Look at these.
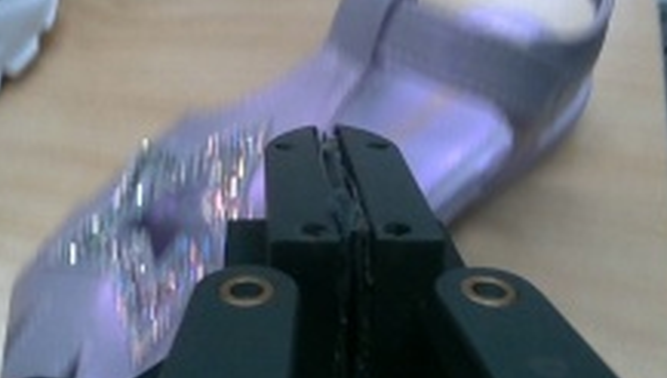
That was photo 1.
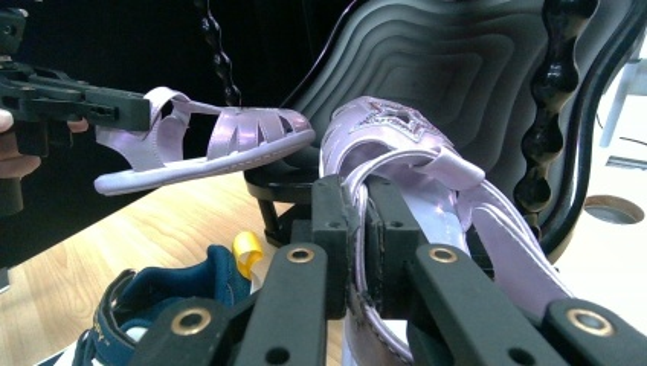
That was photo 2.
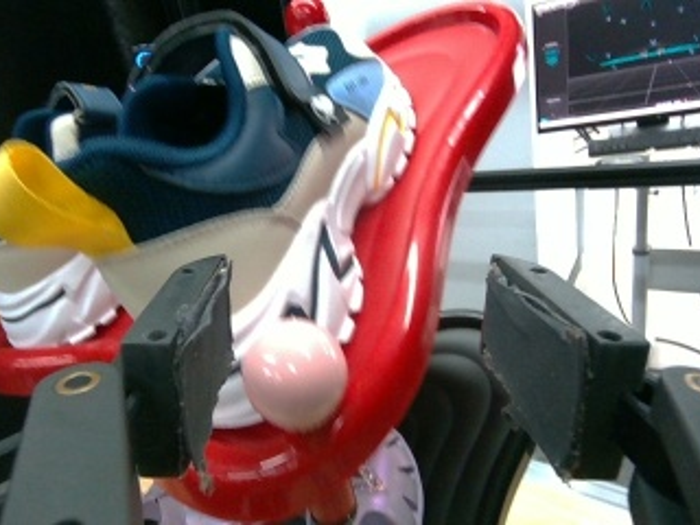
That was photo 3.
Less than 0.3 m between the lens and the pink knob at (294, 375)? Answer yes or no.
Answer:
yes
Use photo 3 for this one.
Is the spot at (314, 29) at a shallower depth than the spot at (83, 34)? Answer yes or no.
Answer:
yes
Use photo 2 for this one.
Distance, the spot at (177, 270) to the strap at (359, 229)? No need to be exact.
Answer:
About 0.22 m apart.
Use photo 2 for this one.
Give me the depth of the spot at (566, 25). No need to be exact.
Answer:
Its depth is about 0.12 m.
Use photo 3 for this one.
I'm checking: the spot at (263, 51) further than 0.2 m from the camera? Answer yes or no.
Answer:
no
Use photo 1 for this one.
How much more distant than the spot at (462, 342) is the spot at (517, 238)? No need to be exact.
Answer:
Approximately 0.12 m.
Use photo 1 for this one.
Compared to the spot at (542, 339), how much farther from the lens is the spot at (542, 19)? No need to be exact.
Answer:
The gap is 0.17 m.
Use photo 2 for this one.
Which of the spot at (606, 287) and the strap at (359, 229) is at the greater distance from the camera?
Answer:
Farther: the spot at (606, 287)
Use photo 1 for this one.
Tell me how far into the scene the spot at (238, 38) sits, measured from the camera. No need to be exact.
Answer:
Depth: 0.23 m.
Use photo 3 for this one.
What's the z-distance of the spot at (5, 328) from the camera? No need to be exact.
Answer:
Somewhere near 0.24 m.
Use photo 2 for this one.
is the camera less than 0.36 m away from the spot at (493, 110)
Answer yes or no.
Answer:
yes
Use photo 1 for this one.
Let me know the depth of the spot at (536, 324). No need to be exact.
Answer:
About 0.07 m.
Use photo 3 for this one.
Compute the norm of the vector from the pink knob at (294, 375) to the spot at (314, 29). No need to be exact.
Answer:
My estimate is 0.21 m.
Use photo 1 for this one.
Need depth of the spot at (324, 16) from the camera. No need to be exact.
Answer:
Roughly 0.24 m from the viewpoint.
